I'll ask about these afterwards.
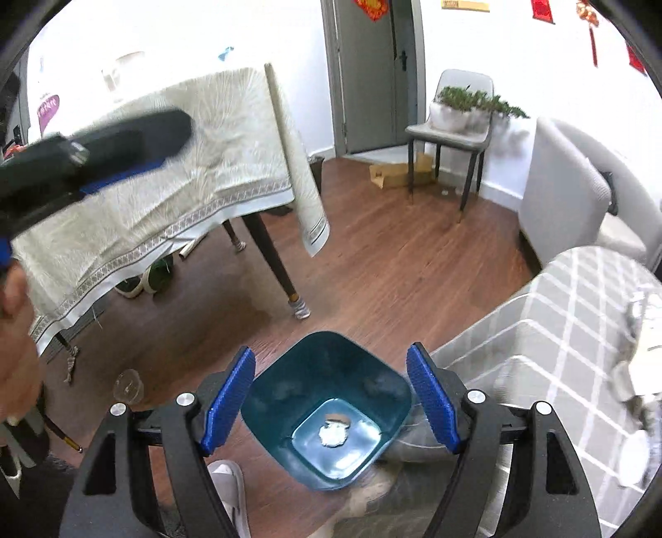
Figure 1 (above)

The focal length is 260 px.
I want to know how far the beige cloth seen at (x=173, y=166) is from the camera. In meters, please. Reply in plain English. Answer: The scene depth at the beige cloth seen at (x=173, y=166) is 0.320 m.
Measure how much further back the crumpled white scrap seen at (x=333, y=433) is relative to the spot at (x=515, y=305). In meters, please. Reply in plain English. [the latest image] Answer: Relative to the camera, the crumpled white scrap seen at (x=333, y=433) is deeper than the spot at (x=515, y=305) by 0.346 m.
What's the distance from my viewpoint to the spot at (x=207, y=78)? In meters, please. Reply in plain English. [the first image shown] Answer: Looking through the camera, the spot at (x=207, y=78) is about 0.274 m away.
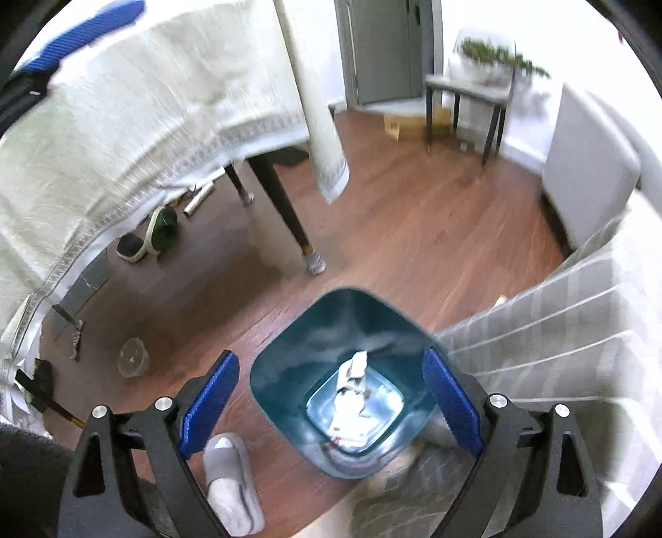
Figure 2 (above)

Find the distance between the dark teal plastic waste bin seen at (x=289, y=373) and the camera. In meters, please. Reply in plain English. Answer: The z-distance from the camera to the dark teal plastic waste bin seen at (x=289, y=373) is 0.439 m.
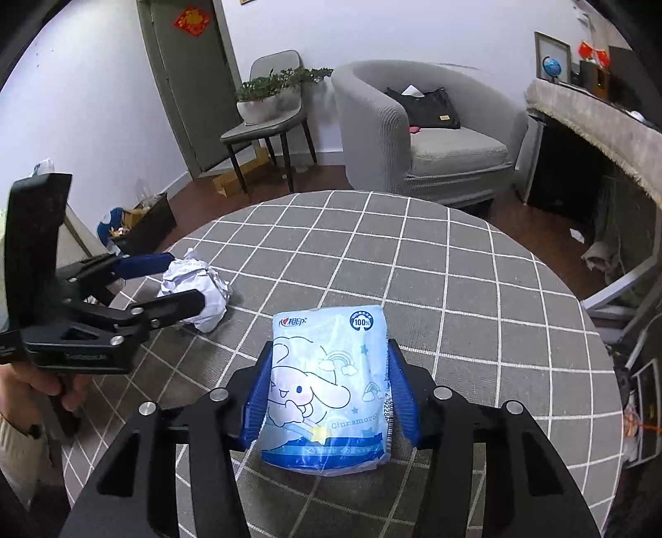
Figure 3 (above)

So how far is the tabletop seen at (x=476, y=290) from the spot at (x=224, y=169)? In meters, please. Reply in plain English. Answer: distance from the tabletop seen at (x=476, y=290) to the spot at (x=224, y=169) is roughly 2.335 m
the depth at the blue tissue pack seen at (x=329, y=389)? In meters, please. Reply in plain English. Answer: The blue tissue pack seen at (x=329, y=389) lies at roughly 0.094 m from the camera.
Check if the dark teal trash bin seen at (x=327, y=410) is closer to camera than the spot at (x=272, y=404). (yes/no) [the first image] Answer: no
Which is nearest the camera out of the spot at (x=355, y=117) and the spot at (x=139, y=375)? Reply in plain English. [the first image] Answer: In the comparison between the spot at (x=355, y=117) and the spot at (x=139, y=375), the closer to the camera is the spot at (x=139, y=375).
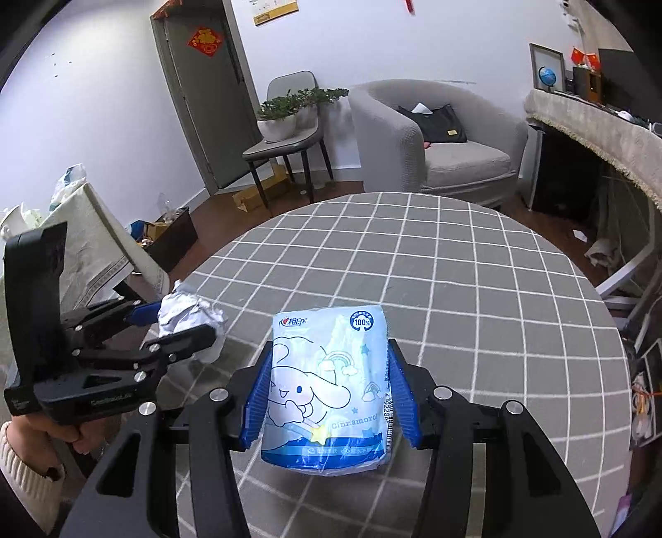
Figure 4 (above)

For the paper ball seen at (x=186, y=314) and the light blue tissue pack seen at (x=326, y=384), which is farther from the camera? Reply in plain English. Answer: Of the paper ball seen at (x=186, y=314) and the light blue tissue pack seen at (x=326, y=384), the camera is farther from the paper ball.
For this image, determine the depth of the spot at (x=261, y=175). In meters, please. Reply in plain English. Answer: From where the picture was taken, the spot at (x=261, y=175) is about 2.216 m away.
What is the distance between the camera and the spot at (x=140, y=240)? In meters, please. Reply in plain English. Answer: The distance between the lens and the spot at (x=140, y=240) is 1.297 m.
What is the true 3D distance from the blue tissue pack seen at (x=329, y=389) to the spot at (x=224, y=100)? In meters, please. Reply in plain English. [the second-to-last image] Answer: The vector from the blue tissue pack seen at (x=329, y=389) to the spot at (x=224, y=100) has a length of 2.726 m.
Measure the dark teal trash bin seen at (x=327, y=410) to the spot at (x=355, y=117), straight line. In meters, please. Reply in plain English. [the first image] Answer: Measured point to point, the dark teal trash bin seen at (x=327, y=410) and the spot at (x=355, y=117) are 2.296 m apart.
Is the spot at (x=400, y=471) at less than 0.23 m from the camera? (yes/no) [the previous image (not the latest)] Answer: yes
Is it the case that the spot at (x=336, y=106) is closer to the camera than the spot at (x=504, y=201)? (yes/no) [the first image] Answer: no
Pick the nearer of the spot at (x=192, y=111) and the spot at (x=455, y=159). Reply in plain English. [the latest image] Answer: Measured from the camera, the closer of the spot at (x=192, y=111) and the spot at (x=455, y=159) is the spot at (x=455, y=159).
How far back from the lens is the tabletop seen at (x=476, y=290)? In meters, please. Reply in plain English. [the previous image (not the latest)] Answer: The z-distance from the camera to the tabletop seen at (x=476, y=290) is 0.158 m.
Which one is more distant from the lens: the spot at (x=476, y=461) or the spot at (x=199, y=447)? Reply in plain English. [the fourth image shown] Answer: Of the pair the spot at (x=476, y=461) and the spot at (x=199, y=447), the one farther out is the spot at (x=476, y=461).
